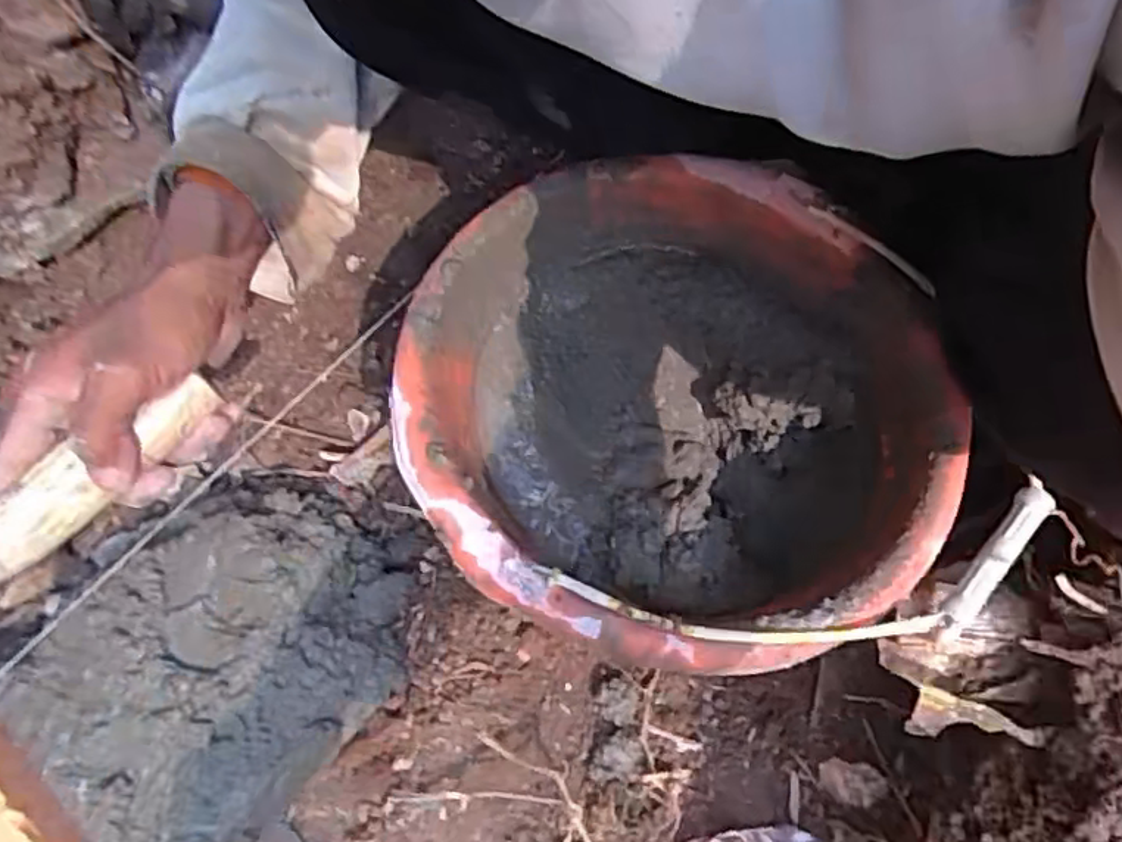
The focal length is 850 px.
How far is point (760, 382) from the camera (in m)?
0.415
